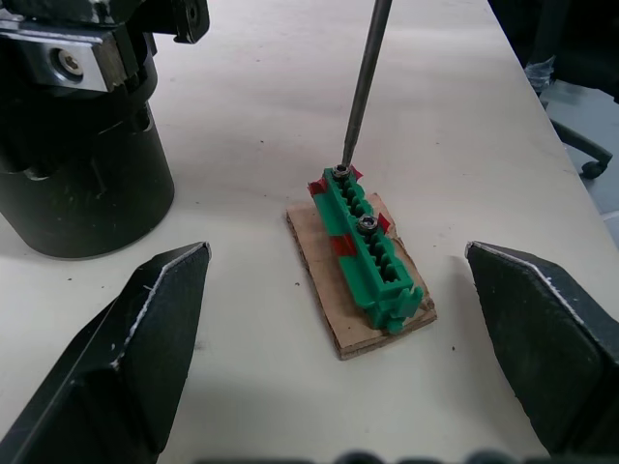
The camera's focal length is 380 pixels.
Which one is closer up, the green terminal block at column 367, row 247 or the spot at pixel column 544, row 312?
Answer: the spot at pixel column 544, row 312
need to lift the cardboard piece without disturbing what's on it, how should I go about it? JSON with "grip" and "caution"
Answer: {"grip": "hold the cardboard by its edges and keep it level", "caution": "move the metal rod clear of the green part first and don't squeeze hard enough to bend the cardboard"}
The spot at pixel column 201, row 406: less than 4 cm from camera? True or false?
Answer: false
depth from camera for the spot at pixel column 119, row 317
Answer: roughly 6.5 cm
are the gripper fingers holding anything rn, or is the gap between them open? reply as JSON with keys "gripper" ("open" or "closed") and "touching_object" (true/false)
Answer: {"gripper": "open", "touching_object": false}
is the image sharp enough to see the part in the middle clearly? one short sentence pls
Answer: Yes, the part in the middle is reasonably sharp and clear.
